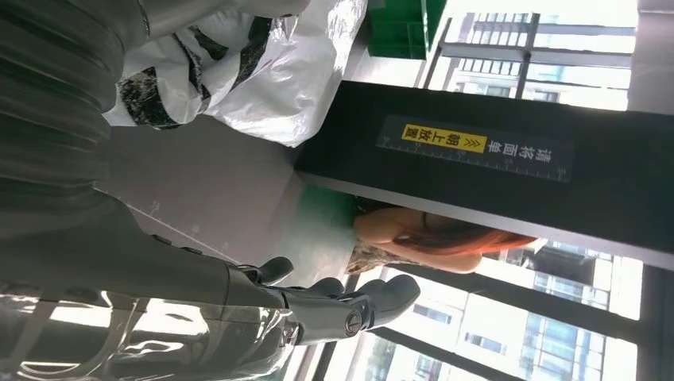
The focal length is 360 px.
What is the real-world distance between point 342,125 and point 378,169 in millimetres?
65

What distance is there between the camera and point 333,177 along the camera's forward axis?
0.345m

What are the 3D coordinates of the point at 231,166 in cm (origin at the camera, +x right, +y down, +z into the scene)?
(-8.2, -1.8, 27.6)

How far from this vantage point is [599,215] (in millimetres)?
258

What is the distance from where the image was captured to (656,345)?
5.280 feet

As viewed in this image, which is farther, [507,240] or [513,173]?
[507,240]

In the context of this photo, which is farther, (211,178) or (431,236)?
(431,236)

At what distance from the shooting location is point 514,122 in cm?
30.4

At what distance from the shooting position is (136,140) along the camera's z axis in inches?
7.82

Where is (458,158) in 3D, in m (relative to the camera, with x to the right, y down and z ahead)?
(0.106, -0.027, 0.311)

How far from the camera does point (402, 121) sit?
0.343 m

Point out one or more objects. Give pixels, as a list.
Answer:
- bag (254, 71)

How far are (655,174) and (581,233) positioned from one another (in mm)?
66

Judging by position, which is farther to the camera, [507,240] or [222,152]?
[507,240]

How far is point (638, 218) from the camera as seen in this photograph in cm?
24.9

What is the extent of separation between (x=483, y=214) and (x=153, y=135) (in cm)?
24.9

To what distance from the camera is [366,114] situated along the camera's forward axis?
36.0 centimetres

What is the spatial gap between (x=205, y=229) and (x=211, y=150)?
61 mm
